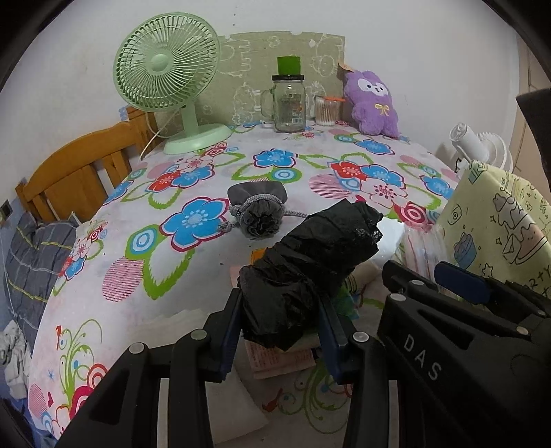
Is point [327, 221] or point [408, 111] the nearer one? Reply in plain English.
Of point [327, 221] and point [408, 111], nearest the camera position is point [327, 221].

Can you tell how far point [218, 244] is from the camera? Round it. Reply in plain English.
The range from the camera to point [218, 244] is 8 inches.

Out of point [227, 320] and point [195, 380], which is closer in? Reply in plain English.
For point [227, 320] versus point [195, 380], closer to the camera is point [195, 380].

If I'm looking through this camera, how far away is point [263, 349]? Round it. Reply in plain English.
The camera is separated from point [263, 349] by 5 inches.

